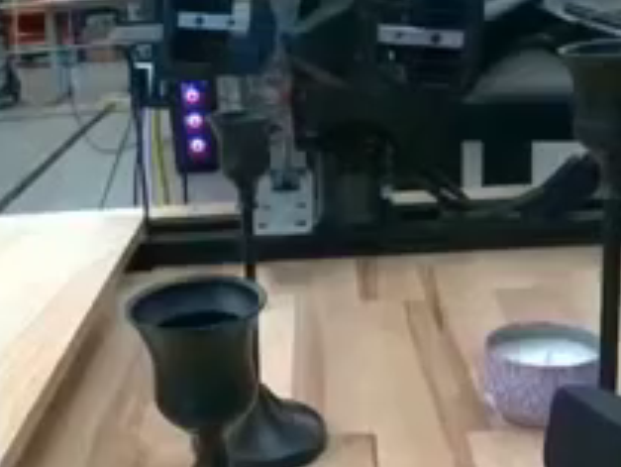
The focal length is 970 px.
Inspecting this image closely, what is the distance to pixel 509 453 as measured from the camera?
564mm

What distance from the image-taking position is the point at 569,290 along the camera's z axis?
2.615 feet

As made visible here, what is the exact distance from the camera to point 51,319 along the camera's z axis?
0.699m

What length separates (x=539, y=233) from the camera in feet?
3.012

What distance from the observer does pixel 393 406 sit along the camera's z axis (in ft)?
2.037

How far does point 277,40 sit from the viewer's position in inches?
22.81

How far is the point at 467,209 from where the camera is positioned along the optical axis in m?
0.940

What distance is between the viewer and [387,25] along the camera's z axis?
0.596m

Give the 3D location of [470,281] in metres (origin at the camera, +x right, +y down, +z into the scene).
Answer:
(0.126, 0.040, 0.828)

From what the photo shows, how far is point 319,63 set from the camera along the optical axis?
1.935 feet
